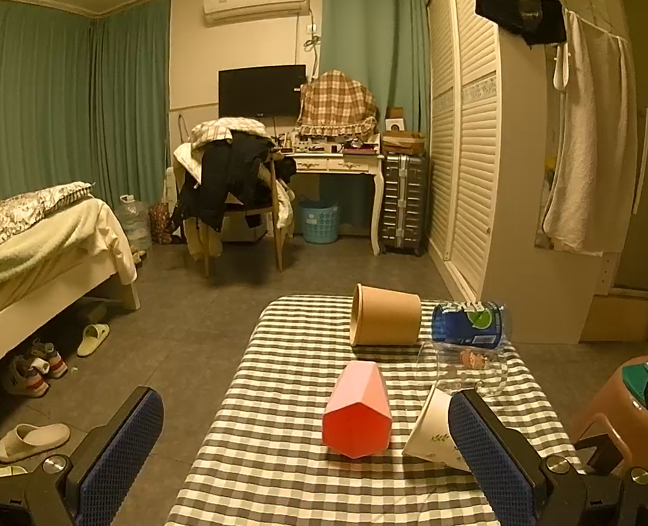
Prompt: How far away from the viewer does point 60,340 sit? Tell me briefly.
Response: About 1.27 m.

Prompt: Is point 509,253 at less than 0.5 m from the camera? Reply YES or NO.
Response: NO.

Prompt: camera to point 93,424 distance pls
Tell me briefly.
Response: Depth: 0.86 m.

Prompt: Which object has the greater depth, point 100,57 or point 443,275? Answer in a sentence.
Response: It would be point 100,57.

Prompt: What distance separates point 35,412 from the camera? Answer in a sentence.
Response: Its depth is about 0.83 m.

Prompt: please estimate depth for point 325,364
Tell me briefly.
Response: Estimated at 0.44 m.

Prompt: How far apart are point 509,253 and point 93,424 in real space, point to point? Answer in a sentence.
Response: That's roughly 1.64 m.

